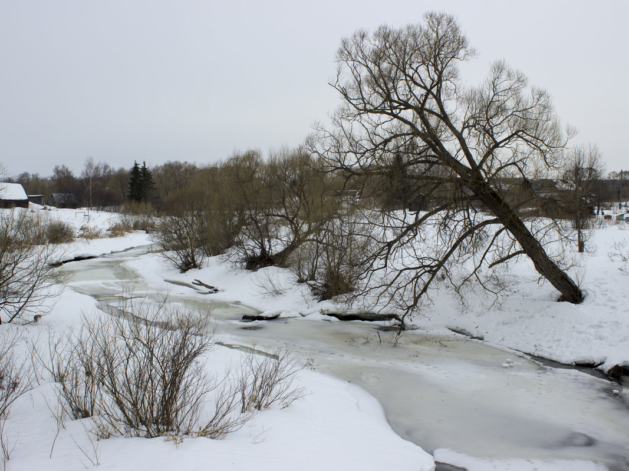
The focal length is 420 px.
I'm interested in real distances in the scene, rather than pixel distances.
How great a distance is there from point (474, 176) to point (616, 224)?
2683 cm

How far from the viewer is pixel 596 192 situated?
3037 centimetres

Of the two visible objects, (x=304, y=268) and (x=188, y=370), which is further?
(x=304, y=268)

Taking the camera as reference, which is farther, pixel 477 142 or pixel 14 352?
pixel 477 142

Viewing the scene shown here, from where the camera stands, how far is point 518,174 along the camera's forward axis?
44.7 feet

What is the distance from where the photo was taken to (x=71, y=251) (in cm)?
3538

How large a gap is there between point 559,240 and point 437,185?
4361 millimetres

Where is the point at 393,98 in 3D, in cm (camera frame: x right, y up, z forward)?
(266, 462, 1412)

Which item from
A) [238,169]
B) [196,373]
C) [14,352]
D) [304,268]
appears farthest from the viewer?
[238,169]

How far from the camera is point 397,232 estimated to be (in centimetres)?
1475

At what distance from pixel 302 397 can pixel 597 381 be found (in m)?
7.63

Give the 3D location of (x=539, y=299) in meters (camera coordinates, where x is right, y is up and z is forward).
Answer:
(7.89, -2.27, 14.79)

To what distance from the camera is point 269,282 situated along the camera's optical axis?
23.1m

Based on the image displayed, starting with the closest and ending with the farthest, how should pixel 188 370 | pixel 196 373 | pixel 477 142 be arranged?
pixel 196 373, pixel 188 370, pixel 477 142

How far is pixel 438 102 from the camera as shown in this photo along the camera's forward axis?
1384 centimetres

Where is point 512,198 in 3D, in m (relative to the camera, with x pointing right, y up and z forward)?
(6.54, 1.23, 13.87)

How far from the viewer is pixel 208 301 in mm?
21460

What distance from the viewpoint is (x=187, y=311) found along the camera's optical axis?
667 inches

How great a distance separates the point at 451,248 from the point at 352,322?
629 centimetres

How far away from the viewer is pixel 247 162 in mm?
27681

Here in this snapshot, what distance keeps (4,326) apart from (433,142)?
1445 centimetres

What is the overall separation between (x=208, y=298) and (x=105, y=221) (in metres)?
39.7

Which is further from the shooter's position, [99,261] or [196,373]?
[99,261]
